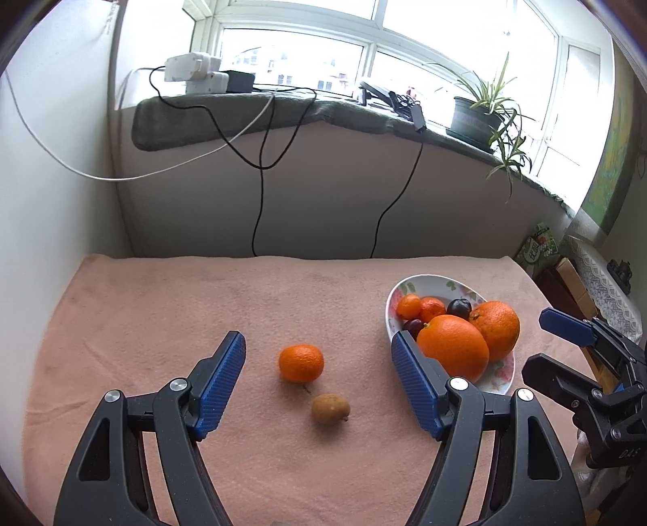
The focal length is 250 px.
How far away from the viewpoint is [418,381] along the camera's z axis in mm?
82

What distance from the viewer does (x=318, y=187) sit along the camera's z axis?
410 mm

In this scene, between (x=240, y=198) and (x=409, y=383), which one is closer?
(x=409, y=383)

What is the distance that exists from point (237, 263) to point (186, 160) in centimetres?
20.0

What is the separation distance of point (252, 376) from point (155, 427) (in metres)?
0.154

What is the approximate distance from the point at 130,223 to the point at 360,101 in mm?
757

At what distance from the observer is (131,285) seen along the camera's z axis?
235 millimetres

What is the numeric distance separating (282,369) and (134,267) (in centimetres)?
23.3

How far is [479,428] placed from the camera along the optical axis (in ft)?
0.161

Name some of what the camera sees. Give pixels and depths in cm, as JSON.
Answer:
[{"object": "pink cloth", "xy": [162, 316], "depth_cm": 21.7}, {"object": "potted plant", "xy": [481, 117], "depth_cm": 42.1}, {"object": "flowered plate", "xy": [429, 279], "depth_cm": 29.4}, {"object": "small tangerine", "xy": [301, 363], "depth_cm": 18.4}, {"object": "brown kiwi-like fruit", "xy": [330, 409], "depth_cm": 16.5}]

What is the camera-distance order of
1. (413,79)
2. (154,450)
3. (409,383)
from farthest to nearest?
(413,79)
(154,450)
(409,383)

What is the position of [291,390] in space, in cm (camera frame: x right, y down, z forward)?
(-2.3, 10.4, 19.3)

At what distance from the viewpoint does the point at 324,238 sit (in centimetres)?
48.2

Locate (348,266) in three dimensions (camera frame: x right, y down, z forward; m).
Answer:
(0.041, -0.003, 0.335)

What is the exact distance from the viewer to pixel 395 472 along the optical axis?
143mm

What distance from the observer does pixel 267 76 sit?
0.853m

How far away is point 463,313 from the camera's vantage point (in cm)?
23.4

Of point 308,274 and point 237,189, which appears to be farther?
point 237,189
